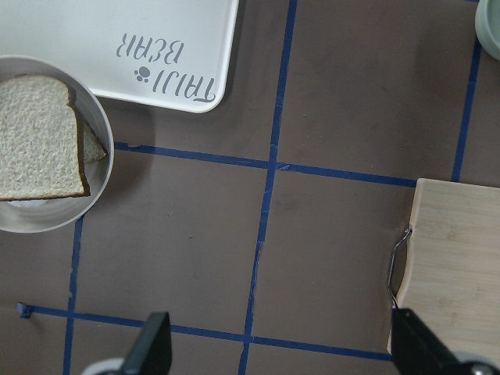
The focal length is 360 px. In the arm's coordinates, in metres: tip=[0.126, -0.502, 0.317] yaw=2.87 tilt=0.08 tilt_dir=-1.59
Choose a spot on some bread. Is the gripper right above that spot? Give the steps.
Bread: at (41, 132)
Going straight down, the gripper lands at: (266, 223)
Offset right in the image ≈ -0.240 m
Offset up in the image ≈ 0.116 m
Image right, in the arm's axes = (cos(yaw), sin(yaw)) = (cos(2.87), sin(2.87)) = (-0.963, 0.268)
Image up, in the arm's axes = (-sin(yaw), cos(yaw)) = (-0.268, -0.963)
Move = offset right × image right + offset up × image up = -0.240 × (-0.963, 0.268) + 0.116 × (-0.268, -0.963) = (0.200, -0.176) m
New position = tip + move = (0.126, -0.502) + (0.200, -0.176) = (0.326, -0.678) m
Distance to move = √(0.200² + (-0.176)²) = 0.266 m
Lined up (within 0.02 m)? 0.266 ≥ 0.02, so no
